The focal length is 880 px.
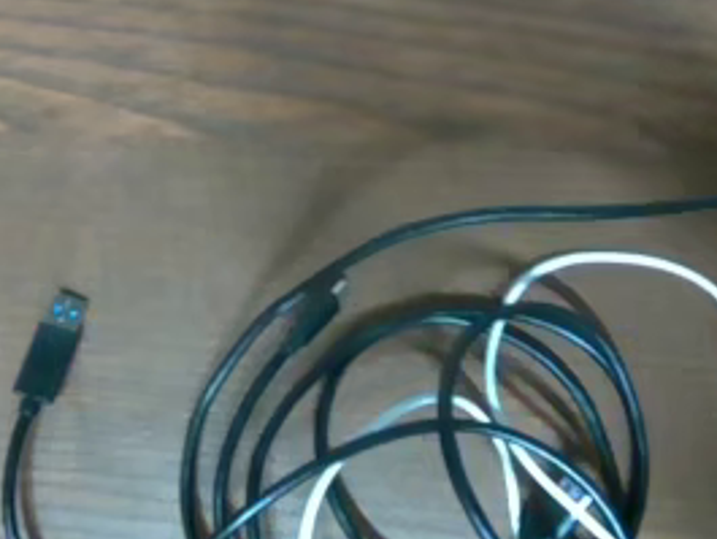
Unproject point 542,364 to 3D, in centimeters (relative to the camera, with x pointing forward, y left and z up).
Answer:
(32.0, -6.5, -3.4)

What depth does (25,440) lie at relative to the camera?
31.1 centimetres

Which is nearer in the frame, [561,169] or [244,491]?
[244,491]

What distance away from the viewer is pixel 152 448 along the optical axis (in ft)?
1.025

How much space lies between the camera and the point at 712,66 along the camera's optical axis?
13.66 inches

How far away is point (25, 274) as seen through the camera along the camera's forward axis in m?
0.322

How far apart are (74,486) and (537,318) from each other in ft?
0.580

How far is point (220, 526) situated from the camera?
29.7 centimetres

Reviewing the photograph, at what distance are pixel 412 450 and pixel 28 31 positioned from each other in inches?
8.62

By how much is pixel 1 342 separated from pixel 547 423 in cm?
20.2

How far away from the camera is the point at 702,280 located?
33.0cm

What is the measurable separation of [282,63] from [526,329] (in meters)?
0.137

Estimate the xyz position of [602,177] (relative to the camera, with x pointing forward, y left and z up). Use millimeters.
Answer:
(337, -90, 34)

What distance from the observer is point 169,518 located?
1.011ft

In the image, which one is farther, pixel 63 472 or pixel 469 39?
pixel 469 39

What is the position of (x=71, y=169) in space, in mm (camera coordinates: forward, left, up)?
(330, 110, 38)

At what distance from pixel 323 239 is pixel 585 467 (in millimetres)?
125

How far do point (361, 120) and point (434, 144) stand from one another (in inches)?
1.15

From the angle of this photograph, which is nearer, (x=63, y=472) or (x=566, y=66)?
(x=63, y=472)

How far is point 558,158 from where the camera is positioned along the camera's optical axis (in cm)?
33.8

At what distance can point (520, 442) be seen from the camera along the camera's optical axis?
0.294 metres
